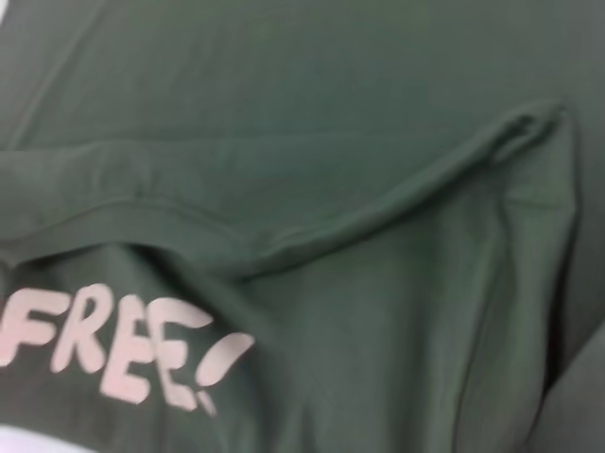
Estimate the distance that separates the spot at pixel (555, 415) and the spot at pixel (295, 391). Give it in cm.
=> About 10.3 centimetres.
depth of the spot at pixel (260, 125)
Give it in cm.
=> About 32.3 centimetres.
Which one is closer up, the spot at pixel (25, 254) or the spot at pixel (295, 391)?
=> The spot at pixel (295, 391).
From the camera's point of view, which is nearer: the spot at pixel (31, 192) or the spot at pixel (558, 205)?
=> The spot at pixel (558, 205).
